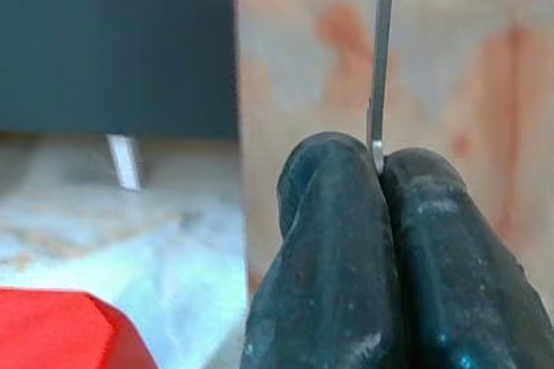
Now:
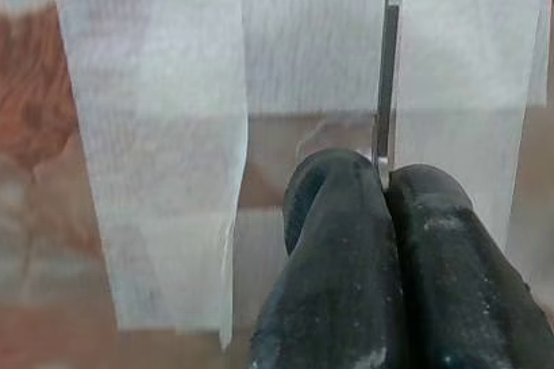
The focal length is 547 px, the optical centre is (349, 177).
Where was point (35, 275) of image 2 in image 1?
out of view
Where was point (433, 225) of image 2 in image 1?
on the gripper
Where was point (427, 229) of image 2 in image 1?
on the gripper
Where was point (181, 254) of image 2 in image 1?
out of view
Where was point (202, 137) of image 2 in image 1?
out of view
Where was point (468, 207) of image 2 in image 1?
on the gripper
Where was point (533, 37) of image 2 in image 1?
out of view
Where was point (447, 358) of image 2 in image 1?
on the gripper
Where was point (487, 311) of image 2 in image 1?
on the gripper
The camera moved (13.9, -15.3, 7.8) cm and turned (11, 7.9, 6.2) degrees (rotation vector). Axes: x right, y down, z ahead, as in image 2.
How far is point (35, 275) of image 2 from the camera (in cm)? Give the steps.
Match in image 1: out of view, so can't triangulate
Depth ≈ 12.5 cm
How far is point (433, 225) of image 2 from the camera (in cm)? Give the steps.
Match in image 1: it moves with the camera, so can't triangulate
Depth ≈ 7.0 cm
